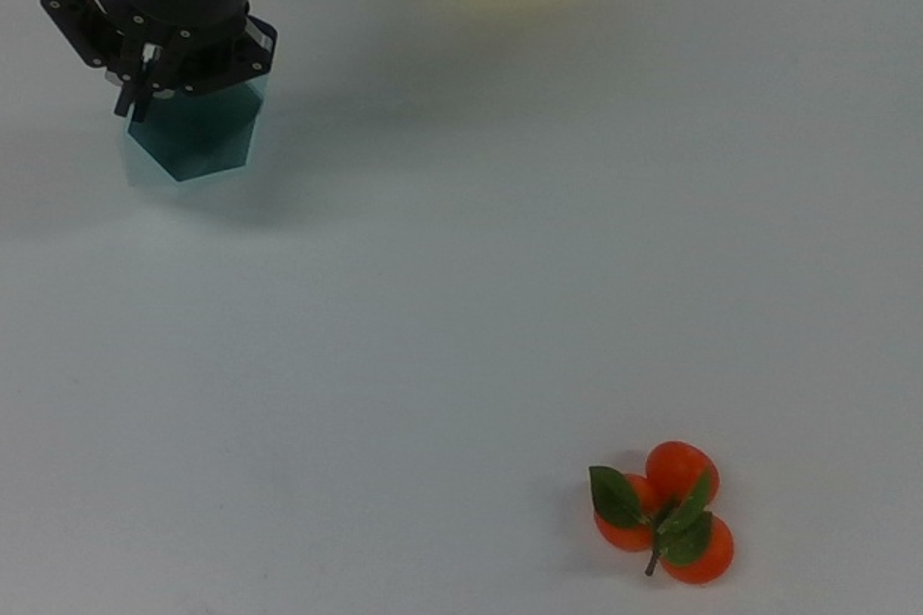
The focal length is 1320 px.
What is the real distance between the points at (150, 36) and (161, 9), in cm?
6.2
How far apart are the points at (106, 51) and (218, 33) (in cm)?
7.2
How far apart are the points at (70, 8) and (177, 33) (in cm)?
5.9
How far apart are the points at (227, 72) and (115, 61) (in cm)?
6.6
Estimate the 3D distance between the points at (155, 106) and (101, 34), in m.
0.056
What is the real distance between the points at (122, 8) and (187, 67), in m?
0.065
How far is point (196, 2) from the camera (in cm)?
64.2
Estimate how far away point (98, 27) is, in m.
0.737
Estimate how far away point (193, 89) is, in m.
0.740
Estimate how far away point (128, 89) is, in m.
0.750
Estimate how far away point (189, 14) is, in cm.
64.9
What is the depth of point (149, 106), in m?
0.767
